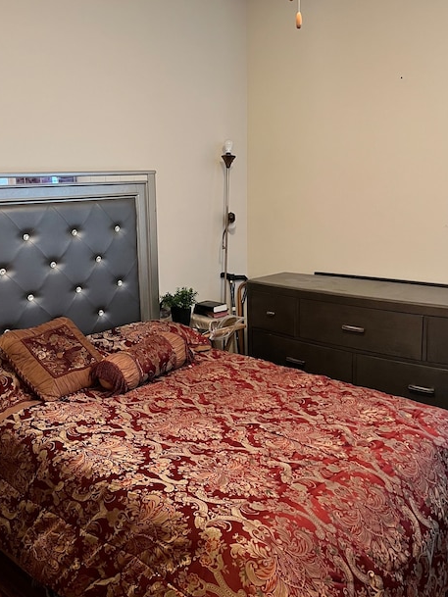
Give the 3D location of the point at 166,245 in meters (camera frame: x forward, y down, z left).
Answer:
(3.72, -0.31, 0.34)

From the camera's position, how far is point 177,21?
3602 mm

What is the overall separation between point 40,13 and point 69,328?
150 centimetres

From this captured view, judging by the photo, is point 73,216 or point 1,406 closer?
point 1,406

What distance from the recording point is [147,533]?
1.78m

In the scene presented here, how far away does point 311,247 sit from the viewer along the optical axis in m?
3.96

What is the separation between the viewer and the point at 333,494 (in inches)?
72.7

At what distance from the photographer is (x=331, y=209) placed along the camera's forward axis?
3822 millimetres

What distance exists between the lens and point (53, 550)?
2063 millimetres

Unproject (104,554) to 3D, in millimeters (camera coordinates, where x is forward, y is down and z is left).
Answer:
(1884, 758, 354)

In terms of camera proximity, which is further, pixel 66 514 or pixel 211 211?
pixel 211 211

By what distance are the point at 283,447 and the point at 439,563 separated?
1.96ft

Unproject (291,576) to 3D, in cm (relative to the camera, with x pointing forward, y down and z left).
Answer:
(159, 69, -17)

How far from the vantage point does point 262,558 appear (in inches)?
62.8

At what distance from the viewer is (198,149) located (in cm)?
384

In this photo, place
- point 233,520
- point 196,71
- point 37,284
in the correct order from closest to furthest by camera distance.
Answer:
point 233,520 → point 37,284 → point 196,71

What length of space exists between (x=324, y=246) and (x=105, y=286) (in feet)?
4.55

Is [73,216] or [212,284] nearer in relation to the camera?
[73,216]

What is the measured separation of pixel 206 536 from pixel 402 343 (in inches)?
67.5

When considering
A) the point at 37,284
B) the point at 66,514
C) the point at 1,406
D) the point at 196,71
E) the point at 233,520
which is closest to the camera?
the point at 233,520

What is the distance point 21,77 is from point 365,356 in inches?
83.7

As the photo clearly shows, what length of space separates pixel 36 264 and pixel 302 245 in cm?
172

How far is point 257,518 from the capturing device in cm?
171
